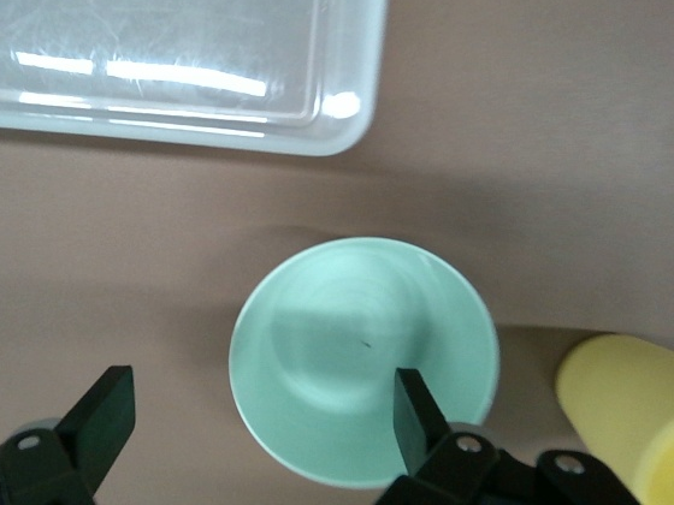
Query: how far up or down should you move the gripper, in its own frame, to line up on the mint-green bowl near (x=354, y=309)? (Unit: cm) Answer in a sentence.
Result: In the wrist camera image, the vertical offset of the mint-green bowl from the gripper's pointing line is 0.8 centimeters up.
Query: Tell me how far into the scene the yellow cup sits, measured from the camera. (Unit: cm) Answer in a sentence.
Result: The distance from the camera to the yellow cup is 21.3 centimeters.
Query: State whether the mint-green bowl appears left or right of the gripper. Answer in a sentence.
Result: From the hand's current position, the mint-green bowl is to the right.
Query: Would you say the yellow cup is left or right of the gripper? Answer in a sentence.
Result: Aligning the TCP with the yellow cup requires a shift to the right.
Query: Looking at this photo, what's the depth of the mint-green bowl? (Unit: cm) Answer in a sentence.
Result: The mint-green bowl is at a depth of 24.8 centimeters.
